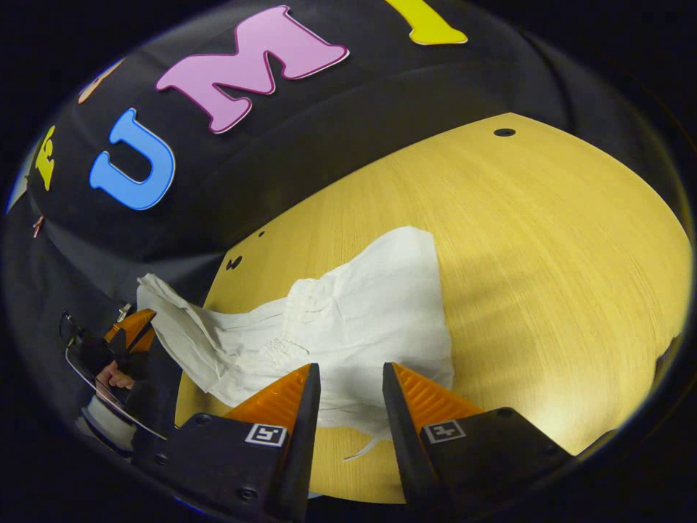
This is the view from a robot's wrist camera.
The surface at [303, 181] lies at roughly 61 cm from the camera.
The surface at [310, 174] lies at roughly 59 cm from the camera.
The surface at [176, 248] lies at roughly 67 cm from the camera.
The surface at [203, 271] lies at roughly 78 cm from the camera.
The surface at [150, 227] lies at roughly 56 cm from the camera.
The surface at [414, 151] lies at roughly 52 cm from the camera.
